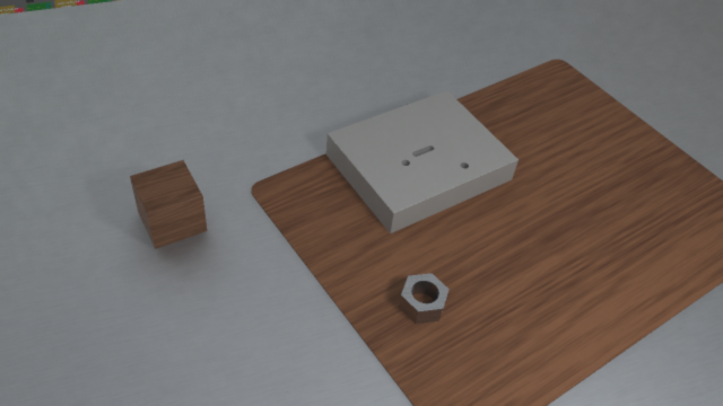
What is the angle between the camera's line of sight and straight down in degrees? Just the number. 42
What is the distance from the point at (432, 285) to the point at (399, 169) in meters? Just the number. 0.134
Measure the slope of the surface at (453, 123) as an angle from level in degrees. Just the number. 0
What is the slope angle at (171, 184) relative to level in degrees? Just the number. 0
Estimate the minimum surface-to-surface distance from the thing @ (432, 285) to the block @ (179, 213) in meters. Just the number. 0.198
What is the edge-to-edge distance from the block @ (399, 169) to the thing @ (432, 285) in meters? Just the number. 0.066
